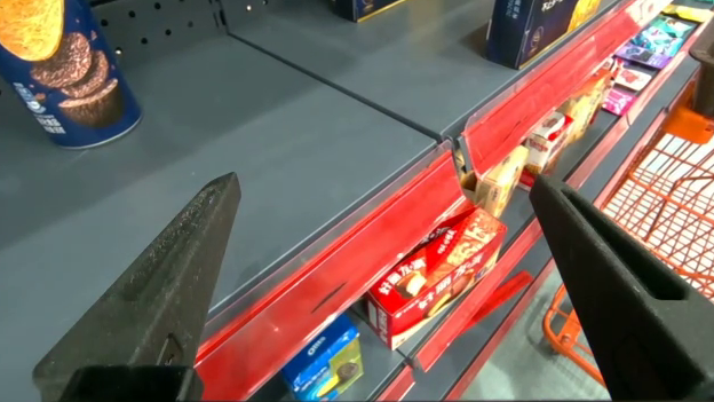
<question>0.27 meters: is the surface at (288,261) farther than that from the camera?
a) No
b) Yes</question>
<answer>a</answer>
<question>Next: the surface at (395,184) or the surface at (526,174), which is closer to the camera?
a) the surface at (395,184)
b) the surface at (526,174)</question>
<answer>a</answer>
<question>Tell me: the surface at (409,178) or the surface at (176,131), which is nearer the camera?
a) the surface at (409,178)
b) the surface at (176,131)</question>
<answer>a</answer>
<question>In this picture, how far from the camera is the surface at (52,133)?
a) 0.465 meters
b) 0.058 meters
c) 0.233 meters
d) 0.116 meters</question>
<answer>c</answer>
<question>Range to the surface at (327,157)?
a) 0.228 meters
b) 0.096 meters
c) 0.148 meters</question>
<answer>a</answer>
